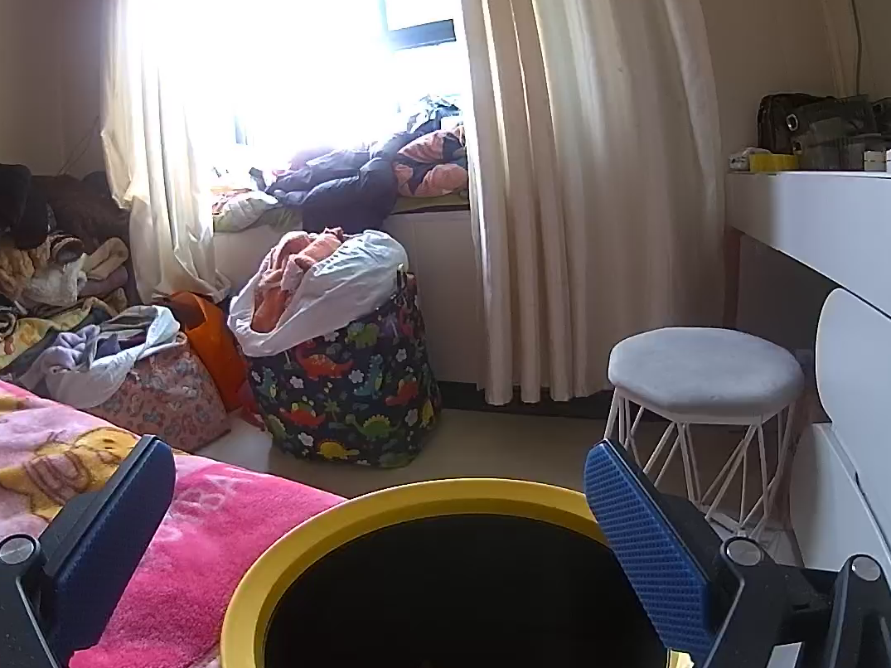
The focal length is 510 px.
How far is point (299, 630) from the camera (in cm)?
27.4
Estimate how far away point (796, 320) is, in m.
1.029
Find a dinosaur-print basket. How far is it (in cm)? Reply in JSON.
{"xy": [353, 395], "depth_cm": 125.3}
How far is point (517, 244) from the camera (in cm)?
126.0
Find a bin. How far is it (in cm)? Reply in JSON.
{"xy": [482, 578], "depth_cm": 33.9}
